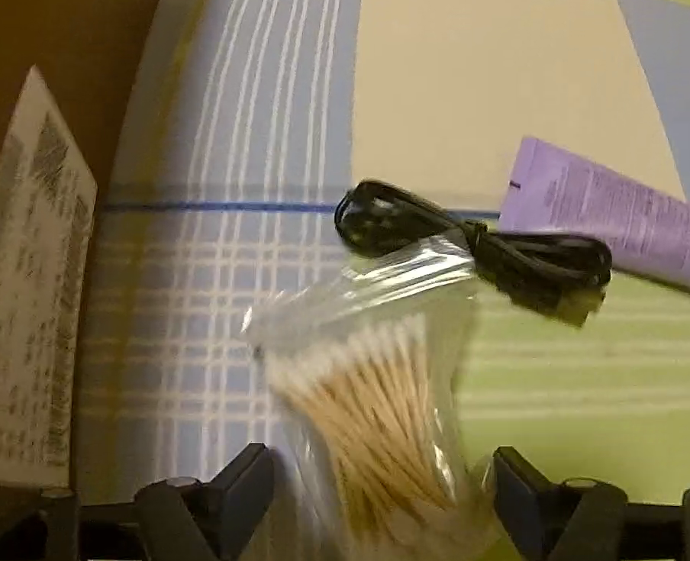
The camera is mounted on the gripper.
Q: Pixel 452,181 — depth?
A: approximately 8.2in
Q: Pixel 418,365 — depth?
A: approximately 6.3in
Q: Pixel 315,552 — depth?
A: approximately 5.9in
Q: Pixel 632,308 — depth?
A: approximately 7.6in
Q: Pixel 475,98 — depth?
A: approximately 9.0in
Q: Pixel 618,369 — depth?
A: approximately 7.2in
